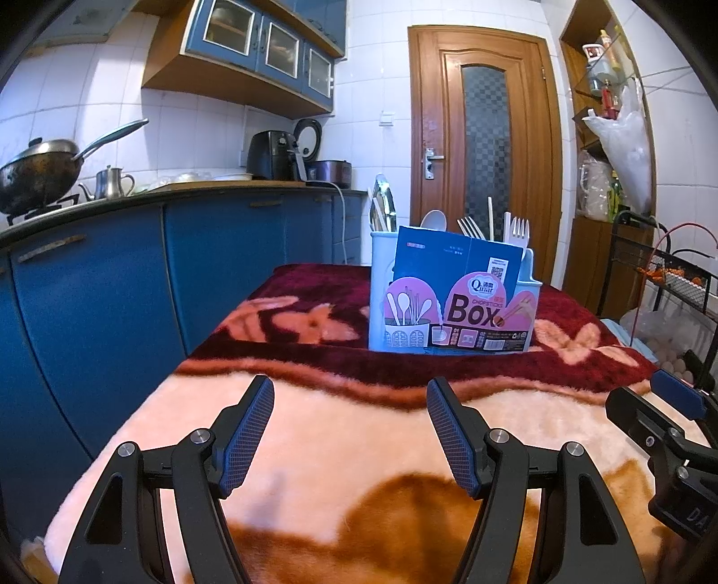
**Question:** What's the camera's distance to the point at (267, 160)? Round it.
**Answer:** 105 cm

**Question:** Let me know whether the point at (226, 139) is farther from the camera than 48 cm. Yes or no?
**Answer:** yes

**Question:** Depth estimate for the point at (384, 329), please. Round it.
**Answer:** 27 cm

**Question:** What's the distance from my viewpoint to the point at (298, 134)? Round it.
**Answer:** 129 cm

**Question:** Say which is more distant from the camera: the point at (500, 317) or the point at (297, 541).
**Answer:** the point at (500, 317)

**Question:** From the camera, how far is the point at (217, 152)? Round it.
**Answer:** 107 cm

